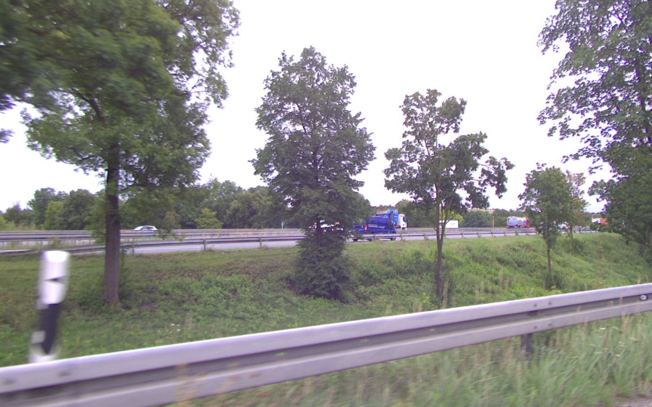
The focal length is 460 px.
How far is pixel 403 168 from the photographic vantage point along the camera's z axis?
28.1m

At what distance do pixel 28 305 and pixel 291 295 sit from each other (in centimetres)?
1090

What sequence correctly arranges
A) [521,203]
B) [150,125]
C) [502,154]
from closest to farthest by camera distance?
[150,125]
[502,154]
[521,203]

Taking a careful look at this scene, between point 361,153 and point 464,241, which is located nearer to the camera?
point 361,153

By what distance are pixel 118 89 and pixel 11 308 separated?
12437 millimetres

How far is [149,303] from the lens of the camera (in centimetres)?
1747

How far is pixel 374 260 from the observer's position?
30425 mm

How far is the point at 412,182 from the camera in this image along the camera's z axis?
27475 millimetres

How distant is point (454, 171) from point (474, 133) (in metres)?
3.09

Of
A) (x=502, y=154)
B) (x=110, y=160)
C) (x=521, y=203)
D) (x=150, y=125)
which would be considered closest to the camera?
(x=150, y=125)

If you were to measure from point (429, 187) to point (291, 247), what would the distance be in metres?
9.10

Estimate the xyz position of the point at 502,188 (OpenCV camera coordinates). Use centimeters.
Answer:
(1035, -81, 2714)

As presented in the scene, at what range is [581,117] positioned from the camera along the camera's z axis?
18595mm

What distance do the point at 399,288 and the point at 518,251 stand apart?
80.4ft

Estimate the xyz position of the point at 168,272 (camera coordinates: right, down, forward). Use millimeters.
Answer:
(-7199, 3048, 20889)

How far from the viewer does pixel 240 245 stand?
88.9 feet

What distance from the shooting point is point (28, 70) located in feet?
15.8

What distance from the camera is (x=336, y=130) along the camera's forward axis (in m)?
24.5

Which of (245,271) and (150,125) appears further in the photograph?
(245,271)

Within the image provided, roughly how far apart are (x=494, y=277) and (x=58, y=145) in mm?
31960

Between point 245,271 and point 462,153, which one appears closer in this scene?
point 245,271

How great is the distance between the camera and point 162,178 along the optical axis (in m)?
16.1

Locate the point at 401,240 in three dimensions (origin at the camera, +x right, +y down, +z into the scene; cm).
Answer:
(641, 298, 3902)
